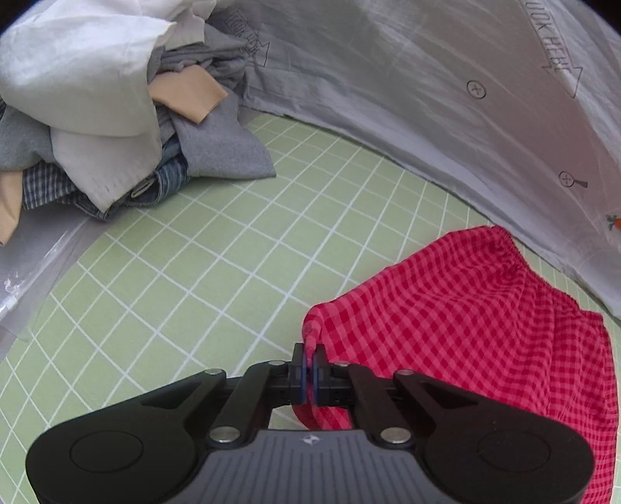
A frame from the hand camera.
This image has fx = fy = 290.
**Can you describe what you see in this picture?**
My black gripper is at a red checked garment or cloth on a green surface with white grid lines, with a pile of white, grey, tan and plaid fabric at the upper left and a grey printed sheet along the upper right.

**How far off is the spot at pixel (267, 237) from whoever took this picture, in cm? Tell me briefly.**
It's about 29.0cm away.

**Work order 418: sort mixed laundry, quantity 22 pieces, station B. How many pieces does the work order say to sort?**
The work order says to sort 22 pieces.

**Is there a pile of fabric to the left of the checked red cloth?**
Yes, a heap of fabric lies to the left of the red cloth.

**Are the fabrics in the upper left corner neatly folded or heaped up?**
They are heaped up in a loose pile.

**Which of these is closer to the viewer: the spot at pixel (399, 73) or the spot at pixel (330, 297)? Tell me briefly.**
The spot at pixel (330, 297) is closer.

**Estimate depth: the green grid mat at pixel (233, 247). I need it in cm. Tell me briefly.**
The camera is 27.7cm from the green grid mat at pixel (233, 247).

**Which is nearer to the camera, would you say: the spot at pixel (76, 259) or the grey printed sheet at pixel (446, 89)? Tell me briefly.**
The spot at pixel (76, 259) is in front.

